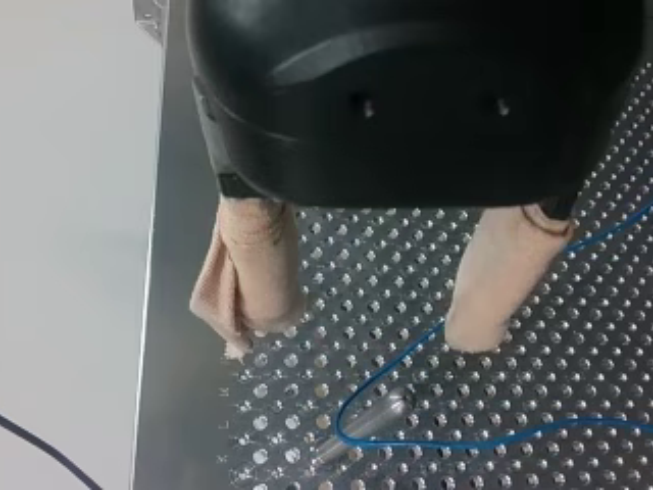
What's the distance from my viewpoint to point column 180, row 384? 38.3 centimetres, roughly.
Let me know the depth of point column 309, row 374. It's 40.3 centimetres away.
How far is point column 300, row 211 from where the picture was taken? Maybe 45.5 centimetres.
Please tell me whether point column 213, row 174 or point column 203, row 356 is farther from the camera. That would be point column 213, row 174.
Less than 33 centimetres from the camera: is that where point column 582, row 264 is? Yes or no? No
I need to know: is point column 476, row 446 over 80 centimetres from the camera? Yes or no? No
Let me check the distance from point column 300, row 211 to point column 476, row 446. About 20.3 centimetres apart.
